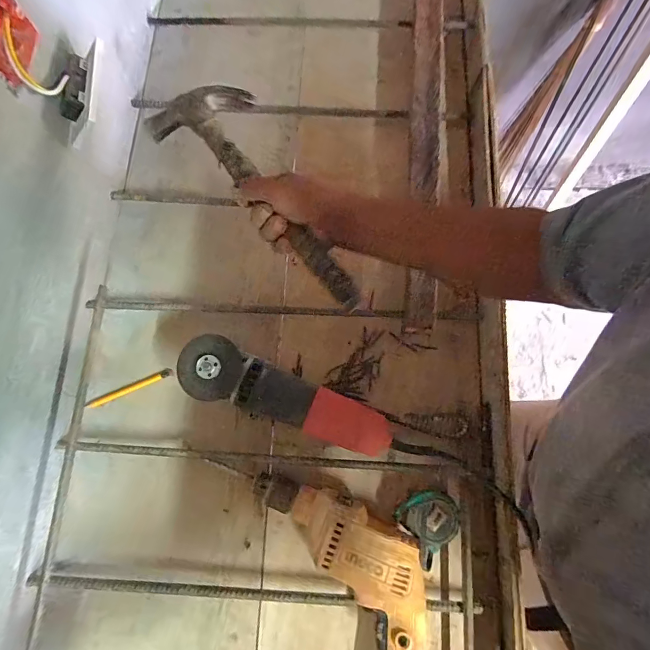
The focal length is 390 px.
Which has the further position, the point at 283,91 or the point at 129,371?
the point at 283,91

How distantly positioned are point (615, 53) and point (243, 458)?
1.352 metres

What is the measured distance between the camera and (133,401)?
0.560 m

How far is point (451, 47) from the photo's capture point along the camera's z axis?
0.731 metres

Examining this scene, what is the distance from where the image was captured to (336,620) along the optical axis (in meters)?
0.515

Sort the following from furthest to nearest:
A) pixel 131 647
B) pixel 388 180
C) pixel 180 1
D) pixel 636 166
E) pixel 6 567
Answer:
pixel 636 166
pixel 180 1
pixel 388 180
pixel 131 647
pixel 6 567

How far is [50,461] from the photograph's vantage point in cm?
51.3

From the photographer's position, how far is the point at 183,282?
1.990 feet

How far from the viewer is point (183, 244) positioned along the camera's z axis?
24.06 inches

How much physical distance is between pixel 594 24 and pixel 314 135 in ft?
2.849

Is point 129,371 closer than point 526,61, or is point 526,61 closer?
point 129,371

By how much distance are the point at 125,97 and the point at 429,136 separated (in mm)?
502

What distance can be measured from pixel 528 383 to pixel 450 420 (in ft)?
3.239

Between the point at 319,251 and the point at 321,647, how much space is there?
0.499 meters

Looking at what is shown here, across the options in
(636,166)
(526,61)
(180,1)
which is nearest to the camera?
(180,1)

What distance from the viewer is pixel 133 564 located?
20.30 inches

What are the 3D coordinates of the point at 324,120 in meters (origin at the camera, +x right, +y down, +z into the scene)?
(0.000, -0.349, 0.673)

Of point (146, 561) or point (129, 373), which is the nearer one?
point (146, 561)

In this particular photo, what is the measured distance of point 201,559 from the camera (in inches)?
20.33

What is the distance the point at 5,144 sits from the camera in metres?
0.420

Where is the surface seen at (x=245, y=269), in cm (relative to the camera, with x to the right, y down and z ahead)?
(-12.2, -8.5, 60.9)

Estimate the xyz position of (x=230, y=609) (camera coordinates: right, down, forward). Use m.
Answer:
(-0.121, 0.366, 0.508)

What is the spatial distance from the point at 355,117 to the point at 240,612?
75.8 cm
